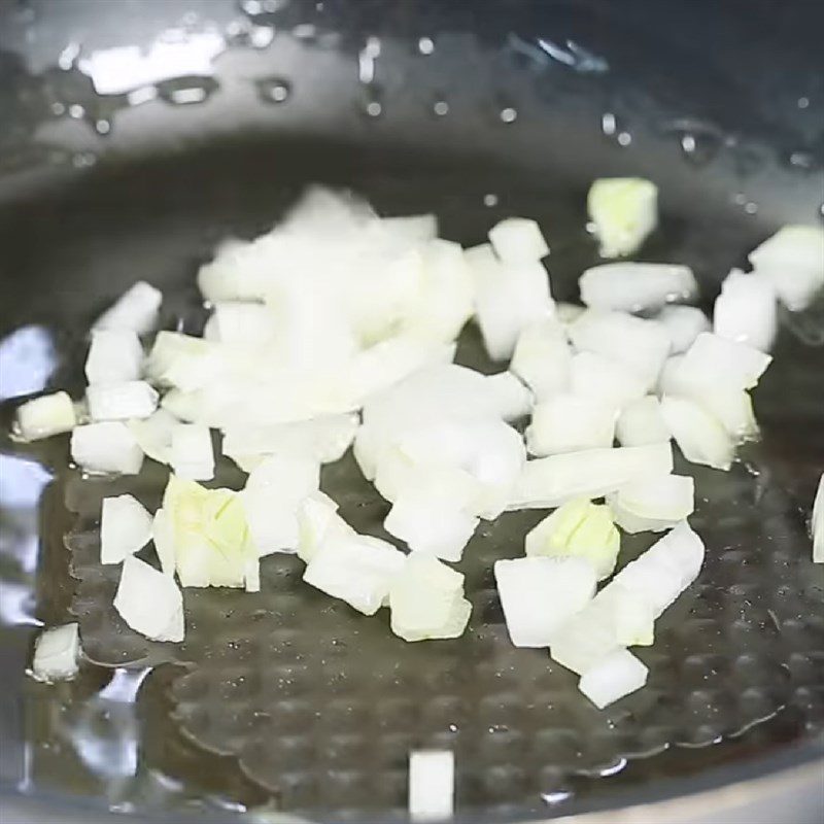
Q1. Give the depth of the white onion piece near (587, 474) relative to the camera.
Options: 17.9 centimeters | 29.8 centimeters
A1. 29.8 centimeters

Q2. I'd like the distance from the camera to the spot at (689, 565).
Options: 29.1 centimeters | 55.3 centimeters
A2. 29.1 centimeters

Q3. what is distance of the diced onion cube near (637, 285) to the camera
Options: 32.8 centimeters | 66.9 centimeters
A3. 32.8 centimeters

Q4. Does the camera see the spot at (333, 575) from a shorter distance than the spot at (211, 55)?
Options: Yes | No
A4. Yes

